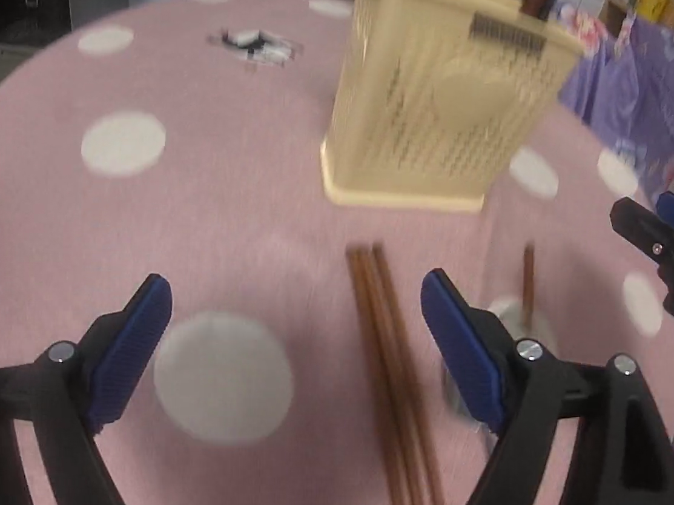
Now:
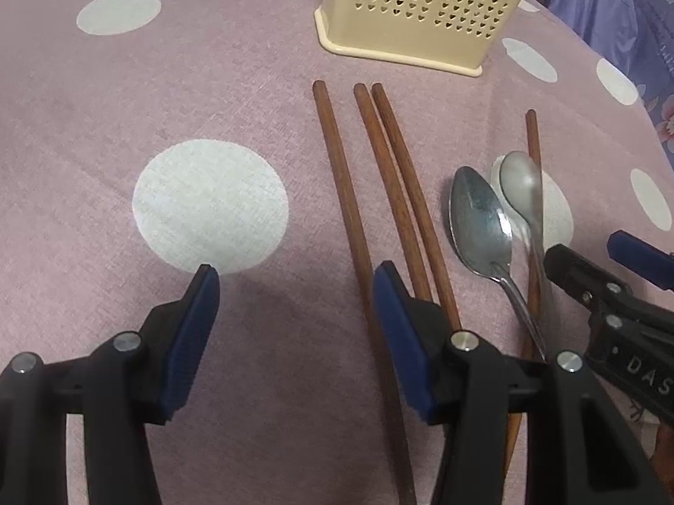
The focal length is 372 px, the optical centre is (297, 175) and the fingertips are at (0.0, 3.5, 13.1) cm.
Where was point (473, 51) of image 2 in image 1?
[476, 188]
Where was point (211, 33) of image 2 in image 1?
[216, 179]
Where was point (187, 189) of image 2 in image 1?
[199, 364]
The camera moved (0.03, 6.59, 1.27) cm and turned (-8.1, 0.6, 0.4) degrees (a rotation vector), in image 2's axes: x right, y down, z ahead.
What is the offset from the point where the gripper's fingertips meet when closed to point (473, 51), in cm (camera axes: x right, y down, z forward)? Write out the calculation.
In image 1: (476, 188)
Lens distortion: too large to triangulate
Estimated depth ≈ 24.6 cm
Right of the camera ≈ 13.2 cm
Down from the camera ≈ -9.3 cm
Offset = (right, down, depth) - fingertips = (13.2, -9.3, 24.6) - (0.0, 3.5, 13.1) = (13.2, -12.8, 11.5) cm
Between the fingers? no
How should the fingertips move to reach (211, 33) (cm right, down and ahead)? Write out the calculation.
In image 1: (216, 179)
Lens distortion: too large to triangulate
Estimated depth ≈ 23.9 cm
Right of the camera ≈ -5.9 cm
Down from the camera ≈ -9.8 cm
Offset = (right, down, depth) - fingertips = (-5.9, -9.8, 23.9) - (0.0, 3.5, 13.1) = (-5.9, -13.3, 10.8) cm
Between the fingers? no
